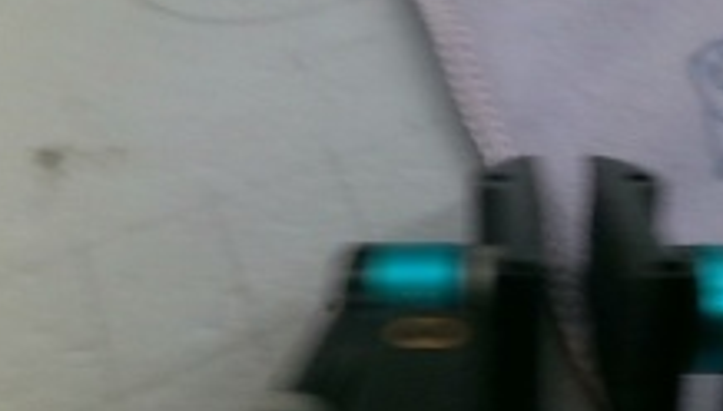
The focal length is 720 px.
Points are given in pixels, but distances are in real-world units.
Prompt: Measure how far point x=538, y=48 and point x=472, y=97 are from each other.
Response: around 18 millimeters

Prompt: Please tell me the depth of point x=157, y=164 as seen from the camera.
Response: around 123 millimeters

Prompt: How far off is point x=402, y=389 from whoever took this picture?
Response: around 62 millimeters

Prompt: Estimate the real-world distance between point x=157, y=164 and point x=376, y=183.
Response: around 35 millimeters

